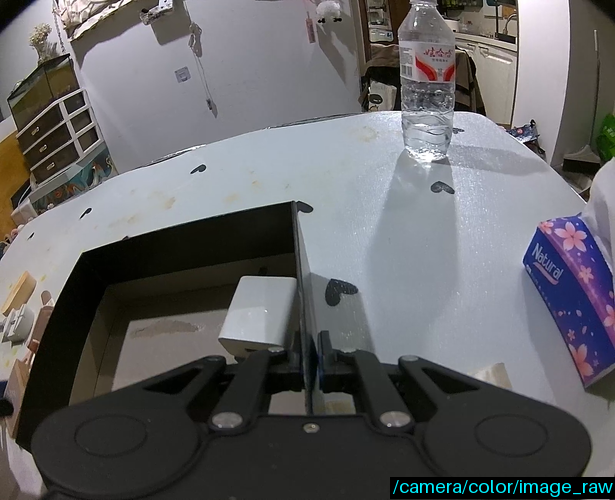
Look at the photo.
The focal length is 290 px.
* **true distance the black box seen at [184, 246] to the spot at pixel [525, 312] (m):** 0.258
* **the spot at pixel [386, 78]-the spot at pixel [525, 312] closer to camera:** spot at pixel [525, 312]
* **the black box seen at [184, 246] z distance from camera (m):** 0.195
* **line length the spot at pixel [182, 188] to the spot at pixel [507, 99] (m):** 1.884
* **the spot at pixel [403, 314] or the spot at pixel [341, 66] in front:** spot at pixel [403, 314]
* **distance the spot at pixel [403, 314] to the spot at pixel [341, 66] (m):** 1.018
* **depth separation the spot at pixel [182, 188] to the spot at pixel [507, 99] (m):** 0.876
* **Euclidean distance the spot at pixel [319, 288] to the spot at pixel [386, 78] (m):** 0.944
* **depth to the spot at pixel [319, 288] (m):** 0.214
